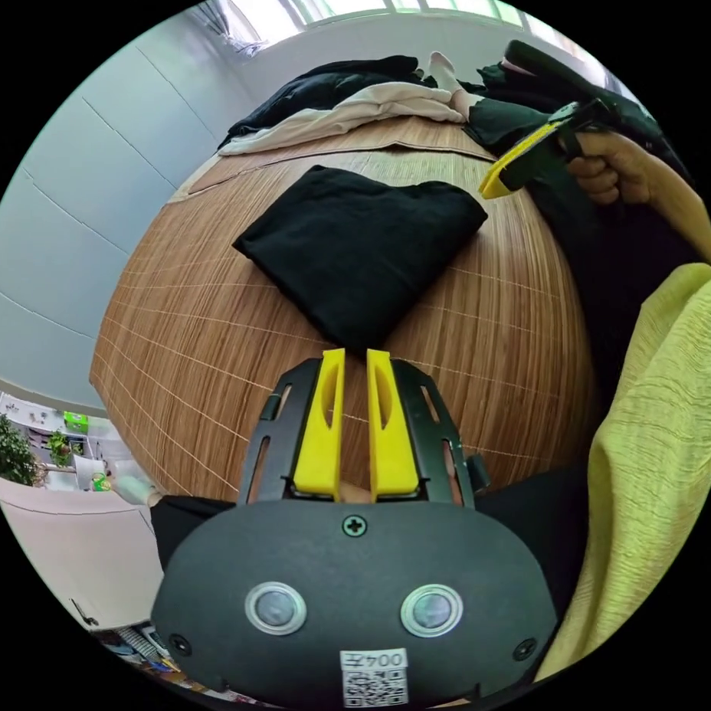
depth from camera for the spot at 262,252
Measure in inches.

~12 inches.

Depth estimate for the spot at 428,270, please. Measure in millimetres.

~246 millimetres.

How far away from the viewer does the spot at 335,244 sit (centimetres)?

~28 centimetres.

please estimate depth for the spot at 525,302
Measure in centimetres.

~23 centimetres.

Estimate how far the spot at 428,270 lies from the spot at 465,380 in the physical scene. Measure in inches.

~5 inches.

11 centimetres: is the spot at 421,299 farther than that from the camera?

Yes.

